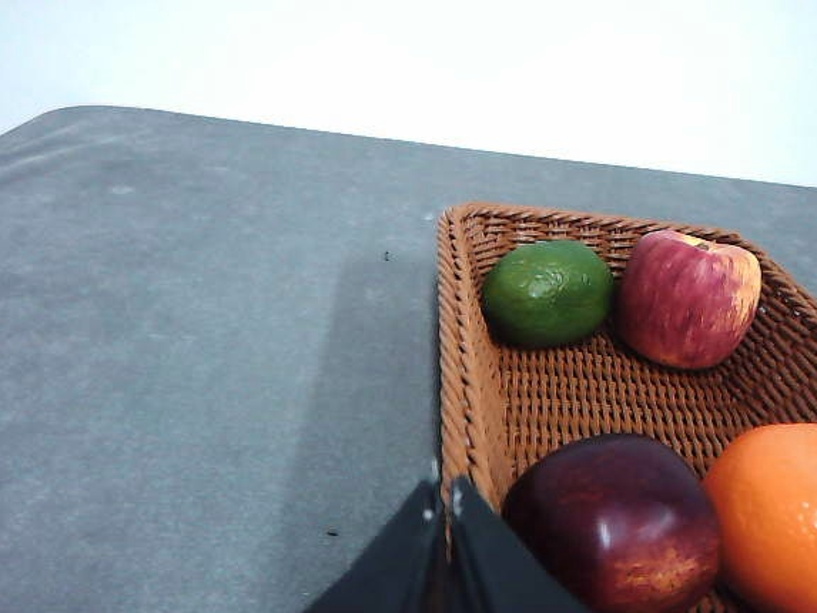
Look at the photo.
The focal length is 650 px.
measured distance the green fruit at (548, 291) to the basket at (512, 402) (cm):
6
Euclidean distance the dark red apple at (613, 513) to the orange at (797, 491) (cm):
7
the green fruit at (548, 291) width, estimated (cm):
7
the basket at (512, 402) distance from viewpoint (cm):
32
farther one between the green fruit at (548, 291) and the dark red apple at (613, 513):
green fruit
